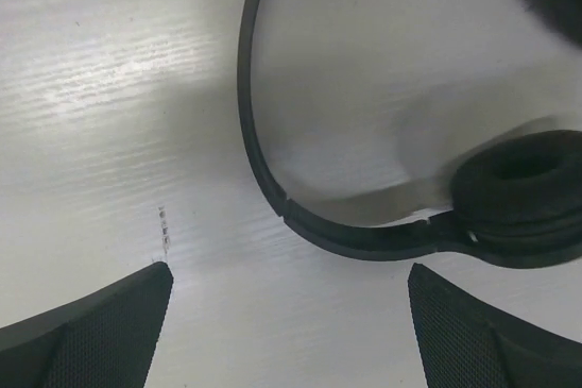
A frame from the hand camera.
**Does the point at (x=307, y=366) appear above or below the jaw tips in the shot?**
below

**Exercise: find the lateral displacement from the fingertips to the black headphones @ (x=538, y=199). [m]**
0.099 m to the right

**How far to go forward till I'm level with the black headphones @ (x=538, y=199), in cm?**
3.1 cm

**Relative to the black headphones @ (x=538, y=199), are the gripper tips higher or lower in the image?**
lower

